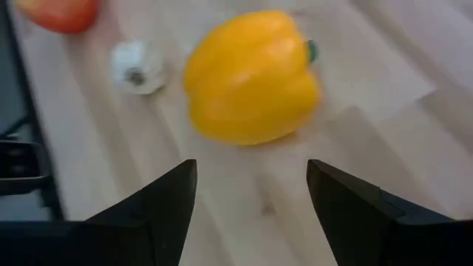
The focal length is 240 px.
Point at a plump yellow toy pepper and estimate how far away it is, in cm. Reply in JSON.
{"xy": [252, 85], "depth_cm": 12.4}
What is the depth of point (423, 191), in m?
0.147
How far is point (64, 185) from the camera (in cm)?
24.5
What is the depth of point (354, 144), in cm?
16.4
